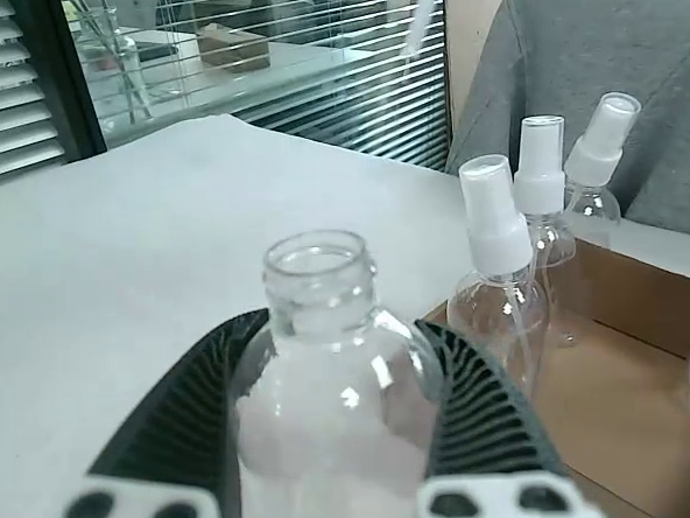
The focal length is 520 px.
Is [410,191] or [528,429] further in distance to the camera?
[410,191]

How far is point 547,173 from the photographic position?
233 mm

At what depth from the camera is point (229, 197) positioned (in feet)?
1.885

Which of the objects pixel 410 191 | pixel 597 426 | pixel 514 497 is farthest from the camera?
pixel 410 191

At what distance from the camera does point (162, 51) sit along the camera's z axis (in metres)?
0.801

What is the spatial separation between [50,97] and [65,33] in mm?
78

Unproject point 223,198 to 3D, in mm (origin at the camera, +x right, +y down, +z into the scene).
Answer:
(-132, -65, 572)

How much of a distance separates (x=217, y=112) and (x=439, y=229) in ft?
1.814

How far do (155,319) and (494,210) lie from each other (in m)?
0.273

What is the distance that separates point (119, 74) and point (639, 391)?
0.745m

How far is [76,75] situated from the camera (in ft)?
2.153

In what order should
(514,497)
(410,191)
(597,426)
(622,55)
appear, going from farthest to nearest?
(410,191), (622,55), (597,426), (514,497)

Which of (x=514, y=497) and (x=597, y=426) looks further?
(x=597, y=426)

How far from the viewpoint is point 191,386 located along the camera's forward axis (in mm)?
100

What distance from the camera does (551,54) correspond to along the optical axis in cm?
44.0

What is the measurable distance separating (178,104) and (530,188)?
0.725 meters

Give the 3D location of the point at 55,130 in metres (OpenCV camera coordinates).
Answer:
(-0.361, -0.161, 0.664)

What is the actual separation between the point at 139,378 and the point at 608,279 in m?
0.293

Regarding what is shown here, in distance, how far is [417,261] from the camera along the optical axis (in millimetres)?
448

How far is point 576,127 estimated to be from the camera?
1.455 feet

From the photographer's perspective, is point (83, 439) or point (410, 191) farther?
point (410, 191)

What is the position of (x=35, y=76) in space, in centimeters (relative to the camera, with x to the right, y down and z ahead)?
(-37.0, -21.8, 63.6)

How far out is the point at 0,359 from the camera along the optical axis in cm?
34.8
